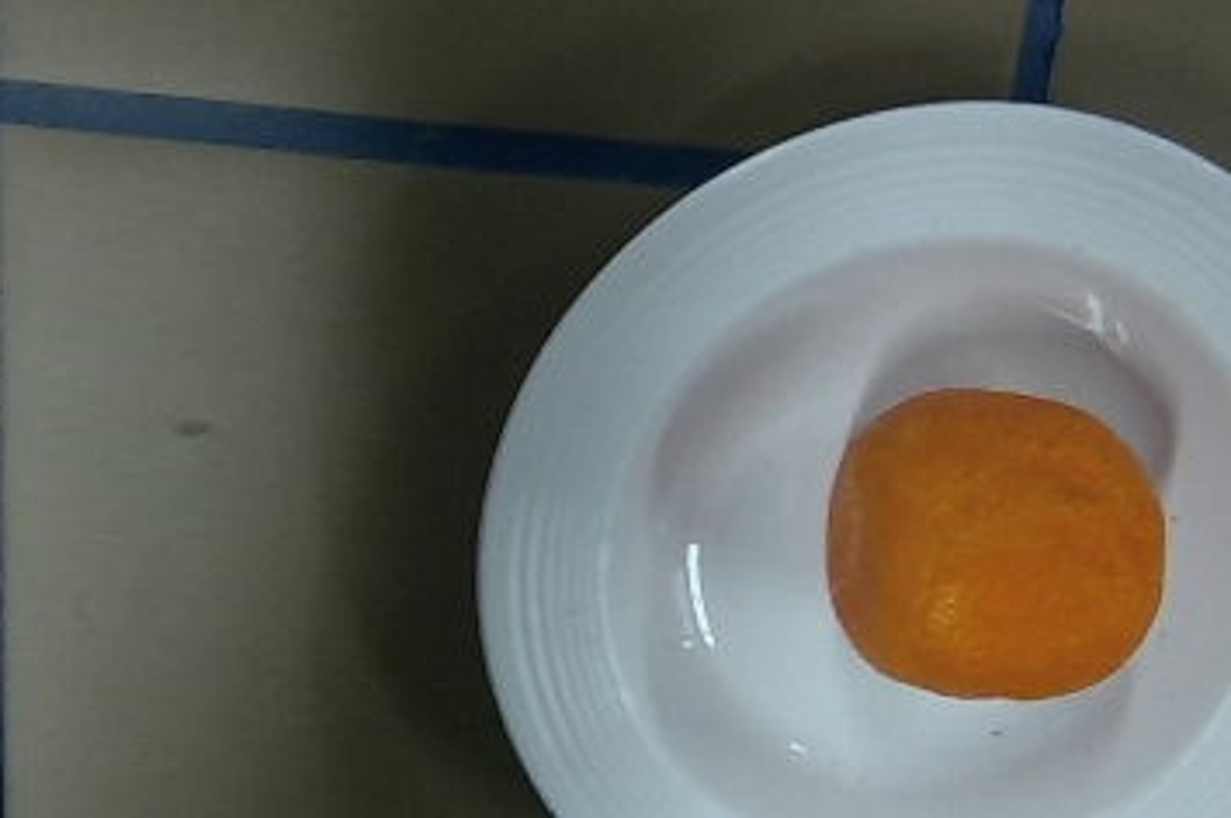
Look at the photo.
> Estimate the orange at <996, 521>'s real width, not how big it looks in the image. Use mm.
76mm
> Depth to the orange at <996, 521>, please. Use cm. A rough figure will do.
35cm
